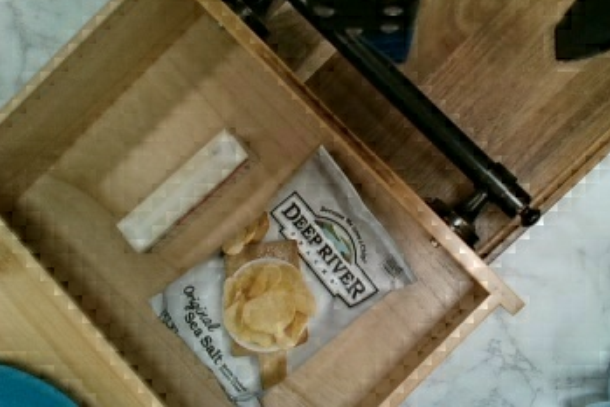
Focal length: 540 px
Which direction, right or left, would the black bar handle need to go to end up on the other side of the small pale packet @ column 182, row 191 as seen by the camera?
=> left
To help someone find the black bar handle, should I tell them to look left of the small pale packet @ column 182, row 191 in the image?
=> no
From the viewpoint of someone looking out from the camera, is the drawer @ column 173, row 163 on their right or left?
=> left
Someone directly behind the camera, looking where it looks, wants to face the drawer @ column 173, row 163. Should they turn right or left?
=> left
